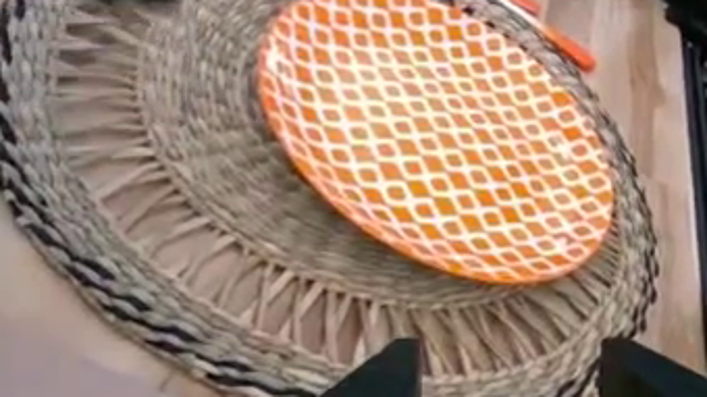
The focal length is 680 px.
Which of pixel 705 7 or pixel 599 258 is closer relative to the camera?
pixel 599 258

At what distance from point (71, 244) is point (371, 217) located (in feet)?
0.414

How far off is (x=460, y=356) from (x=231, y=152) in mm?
148

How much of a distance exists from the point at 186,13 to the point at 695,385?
36.5cm

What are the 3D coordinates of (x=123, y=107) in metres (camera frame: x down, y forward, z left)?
(-0.042, 0.339, 0.106)

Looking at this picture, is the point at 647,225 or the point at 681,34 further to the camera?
the point at 681,34

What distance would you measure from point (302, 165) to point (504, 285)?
0.120 m

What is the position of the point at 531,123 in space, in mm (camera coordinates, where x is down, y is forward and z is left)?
(-47, 421, -113)

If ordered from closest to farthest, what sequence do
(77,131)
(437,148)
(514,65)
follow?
(77,131), (437,148), (514,65)

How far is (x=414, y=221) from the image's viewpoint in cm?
33.5

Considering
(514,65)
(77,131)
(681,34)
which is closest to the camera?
(77,131)

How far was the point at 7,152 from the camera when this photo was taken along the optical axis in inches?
11.87

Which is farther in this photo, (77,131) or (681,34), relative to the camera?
(681,34)

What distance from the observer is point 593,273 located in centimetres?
36.8

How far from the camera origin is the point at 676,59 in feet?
1.996

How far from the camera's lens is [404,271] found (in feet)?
1.072

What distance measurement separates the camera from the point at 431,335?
31.1 cm

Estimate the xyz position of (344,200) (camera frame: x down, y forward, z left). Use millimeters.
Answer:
(1, 318, 3)

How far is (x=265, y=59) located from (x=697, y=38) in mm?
517

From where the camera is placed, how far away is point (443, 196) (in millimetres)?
354

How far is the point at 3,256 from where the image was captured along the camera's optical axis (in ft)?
0.900

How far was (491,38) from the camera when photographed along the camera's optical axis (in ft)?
1.494

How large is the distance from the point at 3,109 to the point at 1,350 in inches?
4.59
